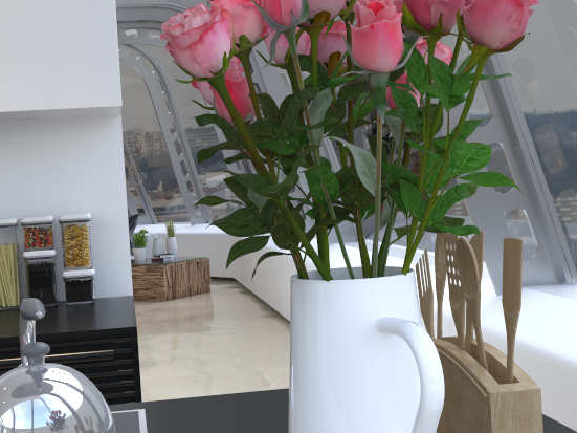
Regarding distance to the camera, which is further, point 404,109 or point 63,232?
point 63,232

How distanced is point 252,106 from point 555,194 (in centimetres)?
312

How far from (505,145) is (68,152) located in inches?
71.3

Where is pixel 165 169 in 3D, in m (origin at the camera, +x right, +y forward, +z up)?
(-1.78, 13.40, 0.68)

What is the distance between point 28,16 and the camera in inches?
118

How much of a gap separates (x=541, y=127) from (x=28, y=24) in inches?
78.8

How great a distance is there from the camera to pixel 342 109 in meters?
0.92

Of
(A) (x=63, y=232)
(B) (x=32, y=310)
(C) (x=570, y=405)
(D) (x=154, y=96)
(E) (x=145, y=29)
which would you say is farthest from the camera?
(D) (x=154, y=96)

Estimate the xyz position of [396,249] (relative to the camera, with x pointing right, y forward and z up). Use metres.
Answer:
(0.74, 6.40, -0.22)

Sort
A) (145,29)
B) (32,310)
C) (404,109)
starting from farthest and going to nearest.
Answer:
1. (145,29)
2. (32,310)
3. (404,109)

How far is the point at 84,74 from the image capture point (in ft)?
9.92

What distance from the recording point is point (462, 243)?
3.79ft

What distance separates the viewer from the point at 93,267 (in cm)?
328

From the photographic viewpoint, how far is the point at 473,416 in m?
1.14

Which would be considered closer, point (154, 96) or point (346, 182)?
point (346, 182)

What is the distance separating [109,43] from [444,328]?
1908 mm

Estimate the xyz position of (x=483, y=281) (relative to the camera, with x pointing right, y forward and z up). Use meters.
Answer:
(0.89, 4.30, -0.30)

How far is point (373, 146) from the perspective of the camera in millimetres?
985

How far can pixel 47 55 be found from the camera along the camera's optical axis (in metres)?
3.00

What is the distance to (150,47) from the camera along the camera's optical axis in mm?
12203

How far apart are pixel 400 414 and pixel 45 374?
2.16 feet

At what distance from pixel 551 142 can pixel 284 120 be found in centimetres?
304

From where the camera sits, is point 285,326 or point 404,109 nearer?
point 404,109
